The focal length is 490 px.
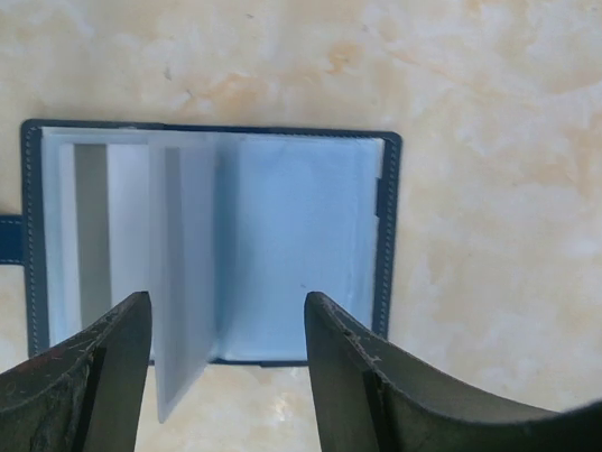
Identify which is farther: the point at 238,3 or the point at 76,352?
the point at 238,3

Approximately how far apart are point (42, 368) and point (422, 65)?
189 millimetres

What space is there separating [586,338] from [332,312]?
18.3 cm

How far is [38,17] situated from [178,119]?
0.223 feet

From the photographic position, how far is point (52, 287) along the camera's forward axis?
0.188 meters

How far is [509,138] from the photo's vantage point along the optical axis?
226mm

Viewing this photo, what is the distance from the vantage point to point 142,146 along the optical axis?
0.613ft

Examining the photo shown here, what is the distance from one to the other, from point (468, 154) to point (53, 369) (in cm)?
19.3

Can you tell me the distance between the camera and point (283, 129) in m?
0.205

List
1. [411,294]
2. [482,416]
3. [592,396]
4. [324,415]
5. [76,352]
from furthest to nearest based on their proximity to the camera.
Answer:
[592,396] → [411,294] → [324,415] → [76,352] → [482,416]

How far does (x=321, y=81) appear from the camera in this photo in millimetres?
207

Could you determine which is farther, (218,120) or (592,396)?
(592,396)

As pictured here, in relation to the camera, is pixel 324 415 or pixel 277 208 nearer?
pixel 324 415

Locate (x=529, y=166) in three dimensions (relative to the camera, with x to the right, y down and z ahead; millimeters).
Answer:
(101, -26, 230)

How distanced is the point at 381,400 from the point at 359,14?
0.174 metres

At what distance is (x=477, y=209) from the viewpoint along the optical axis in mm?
228

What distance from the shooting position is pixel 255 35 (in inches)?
7.83

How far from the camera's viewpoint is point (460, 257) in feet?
0.756

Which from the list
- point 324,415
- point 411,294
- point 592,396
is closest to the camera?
point 324,415

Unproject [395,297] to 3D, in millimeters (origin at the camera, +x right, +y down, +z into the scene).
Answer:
(42, 33, 227)

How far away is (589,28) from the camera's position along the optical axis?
22.6 cm

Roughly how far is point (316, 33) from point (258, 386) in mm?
157

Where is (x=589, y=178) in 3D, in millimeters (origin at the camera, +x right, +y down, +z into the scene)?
(129, -21, 237)
